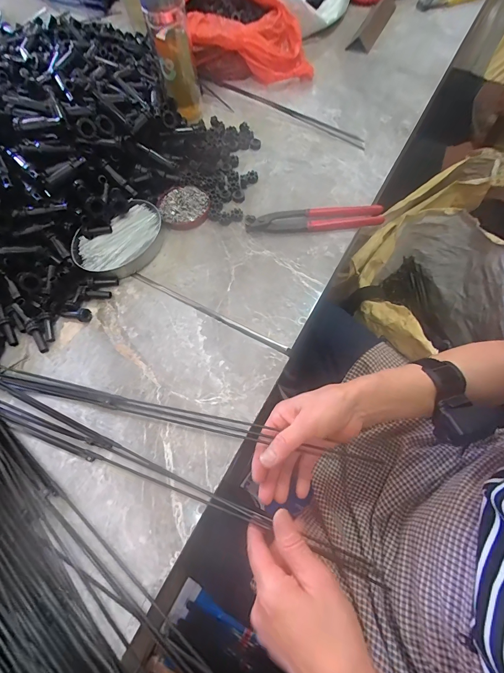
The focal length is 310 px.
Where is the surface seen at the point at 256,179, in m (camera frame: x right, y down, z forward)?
(0.007, -0.255, 0.499)

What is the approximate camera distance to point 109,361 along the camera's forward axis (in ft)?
1.273

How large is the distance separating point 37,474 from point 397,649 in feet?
1.449

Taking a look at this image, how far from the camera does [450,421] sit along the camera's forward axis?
0.308m

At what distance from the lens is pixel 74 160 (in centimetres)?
42.2

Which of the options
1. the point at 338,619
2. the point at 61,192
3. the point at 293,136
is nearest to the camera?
the point at 338,619

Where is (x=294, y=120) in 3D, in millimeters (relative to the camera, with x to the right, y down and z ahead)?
(77, -386, 549)

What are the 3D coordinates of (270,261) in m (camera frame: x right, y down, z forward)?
(0.027, -0.107, 0.440)

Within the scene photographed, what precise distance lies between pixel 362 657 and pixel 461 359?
0.291m

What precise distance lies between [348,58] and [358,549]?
873 millimetres

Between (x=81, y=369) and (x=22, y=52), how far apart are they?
0.561 m

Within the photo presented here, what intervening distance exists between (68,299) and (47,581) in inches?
12.07

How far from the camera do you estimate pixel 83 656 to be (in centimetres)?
26.2

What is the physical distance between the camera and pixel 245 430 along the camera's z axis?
34.1cm

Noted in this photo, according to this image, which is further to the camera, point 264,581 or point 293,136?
point 293,136

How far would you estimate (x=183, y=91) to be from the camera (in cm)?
53.8

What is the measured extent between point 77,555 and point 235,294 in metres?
0.329

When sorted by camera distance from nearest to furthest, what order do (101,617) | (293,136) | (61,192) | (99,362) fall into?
(101,617) → (99,362) → (61,192) → (293,136)

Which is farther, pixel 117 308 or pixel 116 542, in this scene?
pixel 117 308

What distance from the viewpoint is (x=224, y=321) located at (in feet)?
1.326

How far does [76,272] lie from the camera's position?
0.417 meters

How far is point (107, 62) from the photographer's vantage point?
0.520 m

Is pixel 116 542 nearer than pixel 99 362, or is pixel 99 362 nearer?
pixel 116 542
